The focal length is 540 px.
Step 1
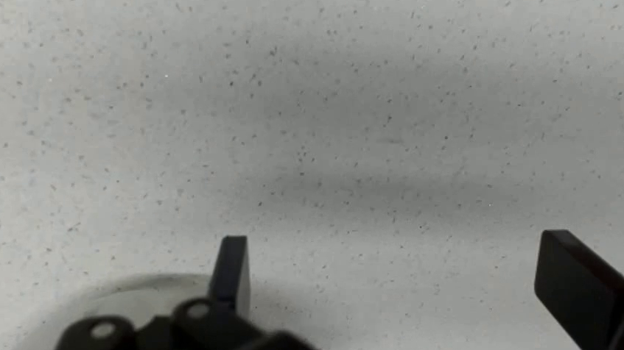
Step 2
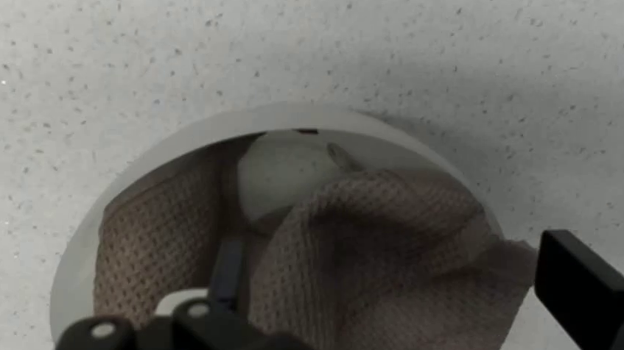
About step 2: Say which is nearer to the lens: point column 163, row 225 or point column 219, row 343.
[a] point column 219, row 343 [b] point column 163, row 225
a
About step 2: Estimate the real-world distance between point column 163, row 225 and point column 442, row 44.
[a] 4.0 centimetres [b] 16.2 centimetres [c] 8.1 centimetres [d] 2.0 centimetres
b
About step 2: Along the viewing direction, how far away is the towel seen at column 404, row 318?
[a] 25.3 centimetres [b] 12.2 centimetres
a
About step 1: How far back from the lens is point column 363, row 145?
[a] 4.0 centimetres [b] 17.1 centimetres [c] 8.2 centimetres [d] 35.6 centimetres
d
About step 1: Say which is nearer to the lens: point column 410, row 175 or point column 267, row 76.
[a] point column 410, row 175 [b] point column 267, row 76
b
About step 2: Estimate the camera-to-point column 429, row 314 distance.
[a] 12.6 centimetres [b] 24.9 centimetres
b
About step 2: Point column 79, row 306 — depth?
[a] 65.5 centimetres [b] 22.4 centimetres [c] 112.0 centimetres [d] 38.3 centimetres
b
